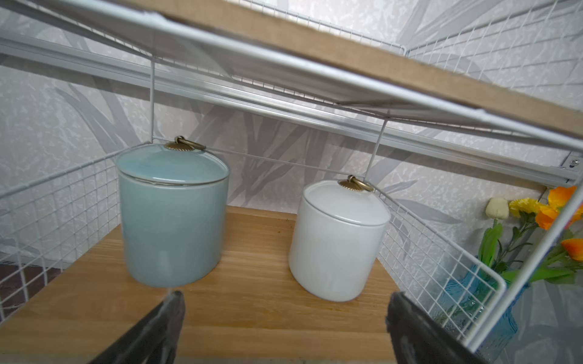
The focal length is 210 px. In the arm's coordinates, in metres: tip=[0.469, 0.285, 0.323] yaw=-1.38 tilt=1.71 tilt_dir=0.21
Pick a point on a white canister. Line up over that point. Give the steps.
White canister: pixel (343, 216)
Going straight down, the gripper lands: below the image
Error right in the image ≈ 0.040 m
Error up in the image ≈ 0.060 m
Image right, in the arm's axes = (cos(yaw), sin(yaw)) = (cos(-1.38), sin(-1.38)) = (0.190, -0.982)
Image up, in the arm's axes = (-sin(yaw), cos(yaw)) = (0.982, 0.190)
Move = error right * image right + error up * image up = 0.040 * (0.190, -0.982) + 0.060 * (0.982, 0.190) = (0.067, -0.028) m
Target = tip + move = (0.469, 0.285) + (0.067, -0.028) = (0.536, 0.257) m
Distance to move = sqrt(0.067^2 + (-0.028)^2) = 0.073 m
Lined up before the move (within 0.02 m)? 0.073 >= 0.02, so no
